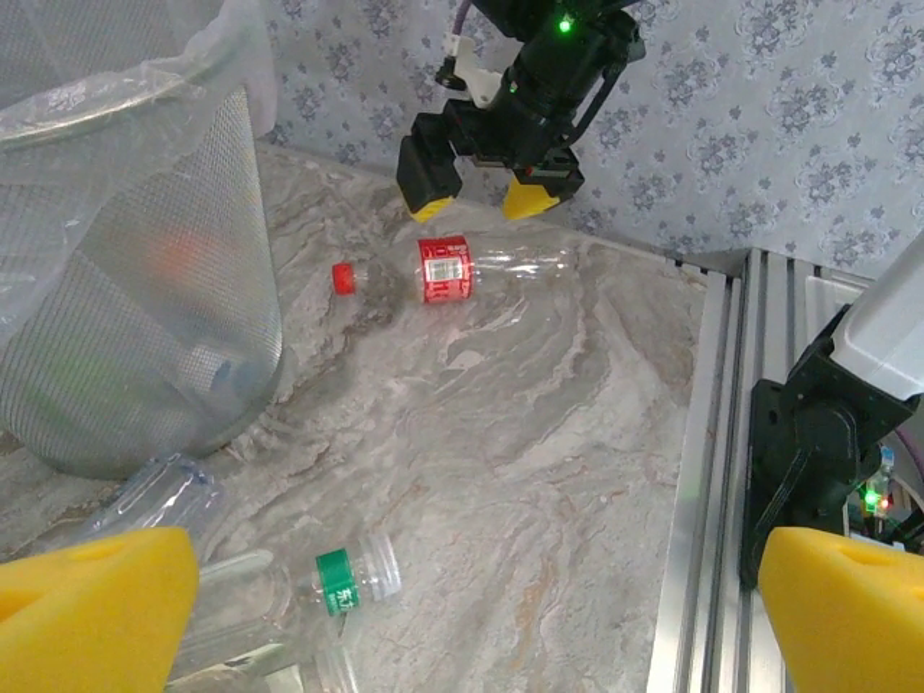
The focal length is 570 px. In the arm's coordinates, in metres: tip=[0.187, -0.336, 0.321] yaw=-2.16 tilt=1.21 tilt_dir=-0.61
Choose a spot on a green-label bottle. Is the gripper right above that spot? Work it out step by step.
Green-label bottle: pixel (348, 576)
Going straight down, the gripper lands: below the image
Gap right in the image ≈ -0.061 m
Gap up in the image ≈ 0.095 m
Image right, in the arm's axes = (cos(yaw), sin(yaw)) = (cos(-2.16), sin(-2.16)) = (-0.556, -0.831)
Image up, in the arm's axes = (-sin(yaw), cos(yaw)) = (0.831, -0.556)
Move = gap right × image right + gap up × image up = -0.061 × (-0.556, -0.831) + 0.095 × (0.831, -0.556) = (0.113, -0.002) m
Goal = tip + move = (0.187, -0.336) + (0.113, -0.002) = (0.300, -0.338) m
Length of the move = √(0.113² + (-0.002)²) = 0.113 m
Lined up (within 0.02 m)? 0.113 ≥ 0.02, so no
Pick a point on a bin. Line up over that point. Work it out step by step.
Bin: pixel (132, 289)
Going straight down, the gripper lands: below the image
Gap right in the image ≈ -0.179 m
Gap up in the image ≈ 0.192 m
Image right, in the arm's axes = (cos(yaw), sin(yaw)) = (cos(-2.16), sin(-2.16)) = (-0.556, -0.831)
Image up, in the arm's axes = (-sin(yaw), cos(yaw)) = (0.831, -0.556)
Move = gap right × image right + gap up × image up = -0.179 × (-0.556, -0.831) + 0.192 × (0.831, -0.556) = (0.259, 0.042) m
Goal = tip + move = (0.187, -0.336) + (0.259, 0.042) = (0.446, -0.294) m
Length of the move = √(0.259² + 0.042²) = 0.262 m
Lined up before the move (within 0.02 m)? 0.262 ≥ 0.02, so no
